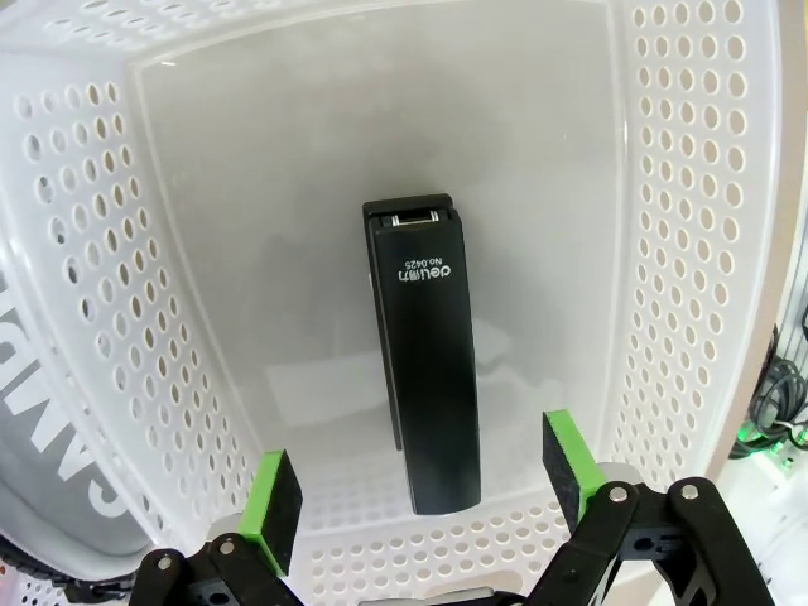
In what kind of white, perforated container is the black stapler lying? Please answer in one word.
Basket
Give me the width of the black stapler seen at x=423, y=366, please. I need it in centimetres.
About 3.0 centimetres
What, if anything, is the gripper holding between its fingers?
The gripper is not holding anything.
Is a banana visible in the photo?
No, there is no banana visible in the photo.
